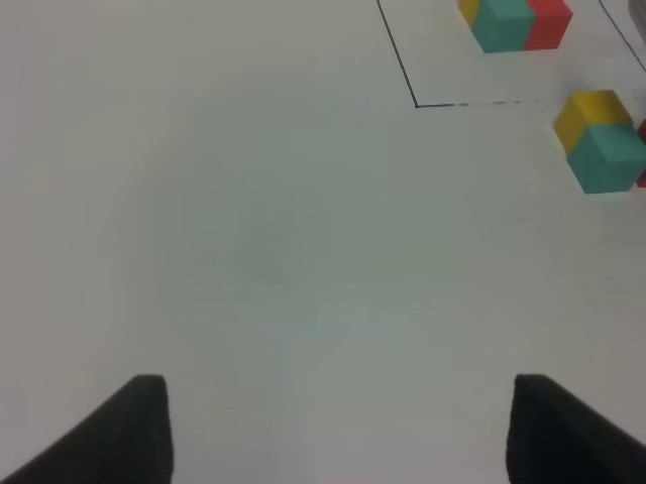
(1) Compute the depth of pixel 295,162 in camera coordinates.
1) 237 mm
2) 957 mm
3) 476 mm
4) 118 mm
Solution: 3)
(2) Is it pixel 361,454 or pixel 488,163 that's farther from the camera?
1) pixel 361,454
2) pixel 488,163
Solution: 2)
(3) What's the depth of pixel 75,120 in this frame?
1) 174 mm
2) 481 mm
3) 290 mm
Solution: 2)
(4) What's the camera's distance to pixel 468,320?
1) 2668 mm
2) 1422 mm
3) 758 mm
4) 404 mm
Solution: 4)
